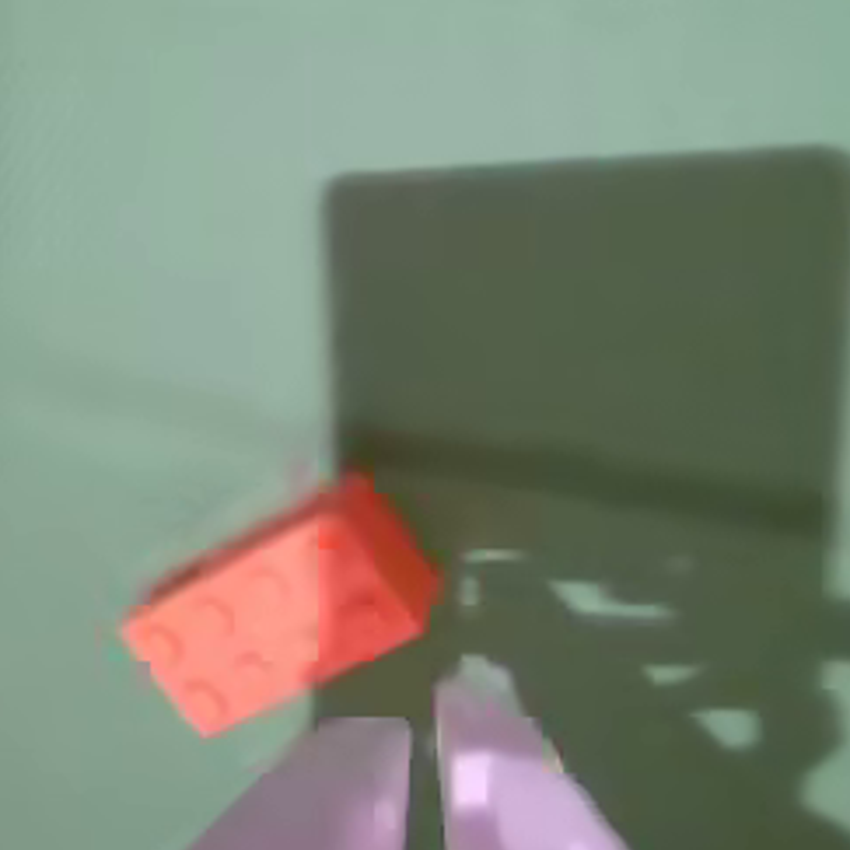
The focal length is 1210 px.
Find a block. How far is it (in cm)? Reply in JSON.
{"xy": [330, 582], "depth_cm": 14.1}
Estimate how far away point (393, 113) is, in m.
0.133
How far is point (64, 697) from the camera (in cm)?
17.1
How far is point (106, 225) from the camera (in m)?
0.149
